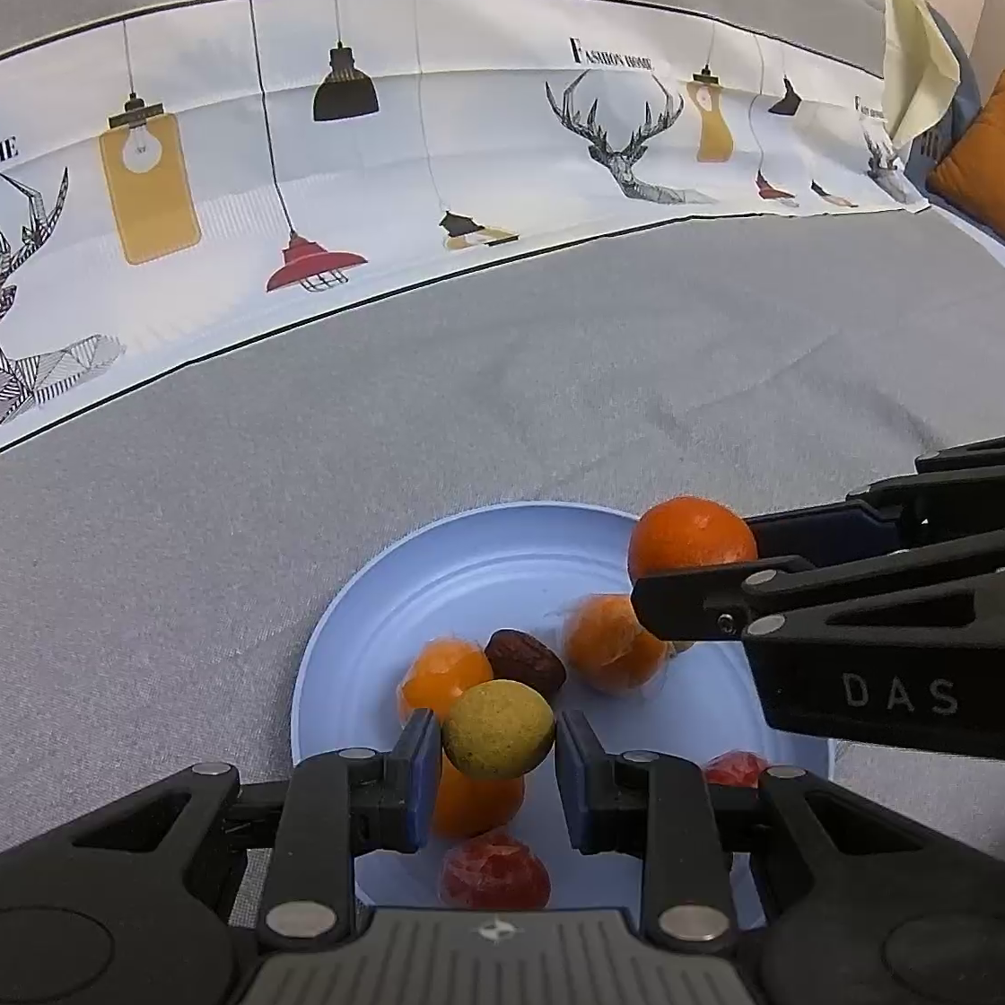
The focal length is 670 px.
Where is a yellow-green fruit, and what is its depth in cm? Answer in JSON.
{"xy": [496, 729], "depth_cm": 14.3}
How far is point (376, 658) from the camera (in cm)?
24.6
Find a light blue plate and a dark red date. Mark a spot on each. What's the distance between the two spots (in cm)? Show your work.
Light blue plate: at (378, 629), depth ≈ 25.1 cm
Dark red date: at (523, 660), depth ≈ 24.3 cm
Difference across the image ≈ 5.6 cm
Depth difference = 25.1 - 24.3 = 0.8 cm
Total distance = √(difference across the image² + depth difference²) = √(5.6² + 0.8²) = 5.7 cm
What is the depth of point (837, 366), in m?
0.433
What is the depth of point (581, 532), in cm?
28.7
